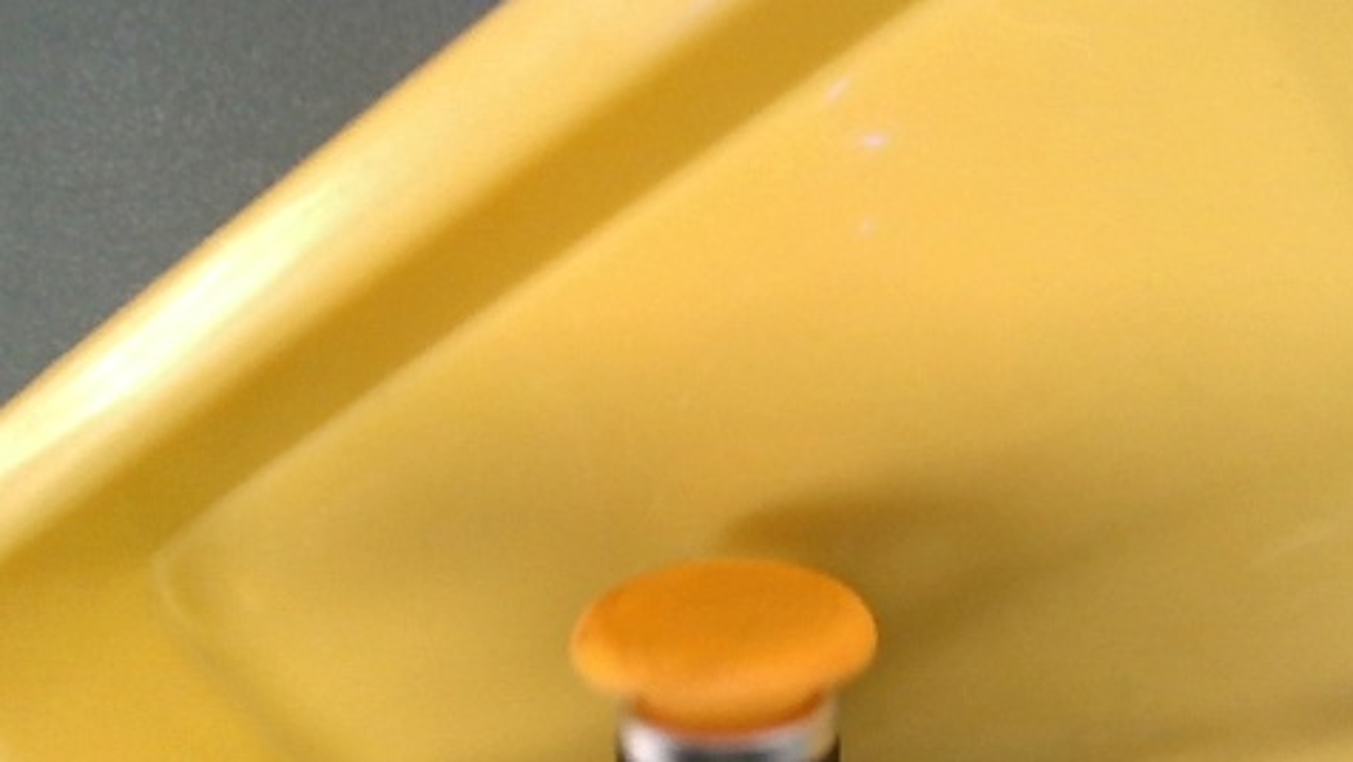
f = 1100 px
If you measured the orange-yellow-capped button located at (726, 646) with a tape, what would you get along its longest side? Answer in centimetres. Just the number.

3.8

